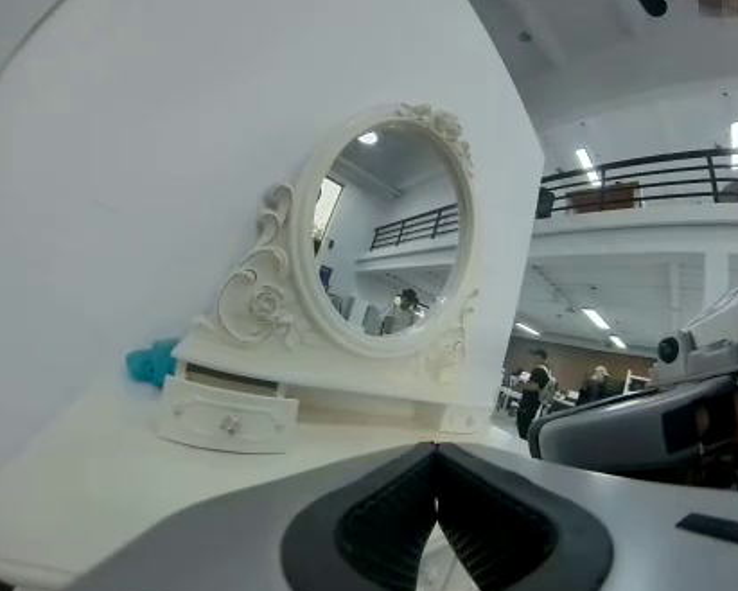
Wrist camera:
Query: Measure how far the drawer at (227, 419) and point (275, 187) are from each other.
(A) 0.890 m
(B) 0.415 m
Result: B
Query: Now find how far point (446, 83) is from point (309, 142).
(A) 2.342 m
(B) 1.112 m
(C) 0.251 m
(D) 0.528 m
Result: D
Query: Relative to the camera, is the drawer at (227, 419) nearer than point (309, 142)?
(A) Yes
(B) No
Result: A
